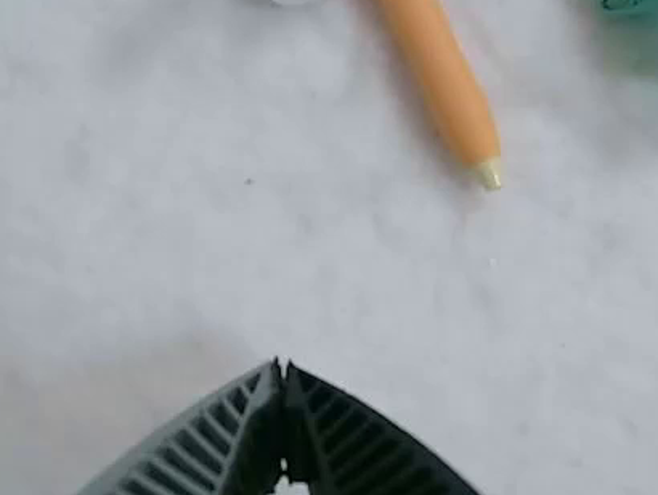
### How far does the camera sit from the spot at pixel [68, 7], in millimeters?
158 mm

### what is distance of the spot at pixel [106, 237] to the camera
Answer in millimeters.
148 mm

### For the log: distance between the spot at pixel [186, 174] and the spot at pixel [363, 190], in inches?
1.5 in

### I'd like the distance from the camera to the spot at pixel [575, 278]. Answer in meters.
0.146 m

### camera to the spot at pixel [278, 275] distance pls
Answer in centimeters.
14.7 cm

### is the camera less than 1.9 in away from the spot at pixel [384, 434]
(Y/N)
N

